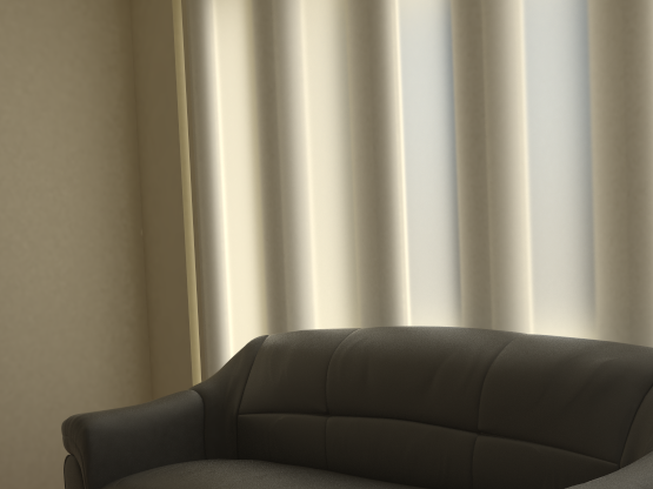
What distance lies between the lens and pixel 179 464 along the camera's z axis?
375 centimetres

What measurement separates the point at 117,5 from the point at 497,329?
105 inches

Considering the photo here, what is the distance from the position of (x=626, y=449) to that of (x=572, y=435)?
0.57 feet

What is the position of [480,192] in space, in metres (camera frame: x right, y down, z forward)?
(0.55, -0.18, 3.70)

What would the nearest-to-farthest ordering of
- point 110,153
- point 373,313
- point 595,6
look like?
point 595,6 → point 373,313 → point 110,153

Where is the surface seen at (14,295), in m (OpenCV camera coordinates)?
(-1.41, 0.23, 4.78)

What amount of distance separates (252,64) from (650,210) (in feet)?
6.60

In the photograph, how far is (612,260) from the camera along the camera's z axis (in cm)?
332

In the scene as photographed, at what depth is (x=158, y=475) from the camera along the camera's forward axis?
3.60 meters

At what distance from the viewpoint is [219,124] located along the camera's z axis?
4.76 meters

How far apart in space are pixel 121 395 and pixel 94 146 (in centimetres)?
121

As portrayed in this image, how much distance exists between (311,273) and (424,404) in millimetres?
1143

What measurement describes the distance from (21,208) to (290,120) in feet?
4.41

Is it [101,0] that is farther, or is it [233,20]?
[101,0]

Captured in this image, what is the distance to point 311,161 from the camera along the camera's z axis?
433 cm

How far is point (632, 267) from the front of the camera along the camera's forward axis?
128 inches

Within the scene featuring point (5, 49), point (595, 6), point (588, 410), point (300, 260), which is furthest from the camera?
point (5, 49)

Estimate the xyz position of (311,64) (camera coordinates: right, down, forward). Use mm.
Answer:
(-60, -730, 4309)

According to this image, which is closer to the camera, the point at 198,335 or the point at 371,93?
the point at 371,93

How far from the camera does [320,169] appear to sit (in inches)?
169

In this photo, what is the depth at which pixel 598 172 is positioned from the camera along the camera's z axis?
335cm

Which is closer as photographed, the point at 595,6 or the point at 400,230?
the point at 595,6

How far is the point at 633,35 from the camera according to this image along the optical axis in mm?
3249
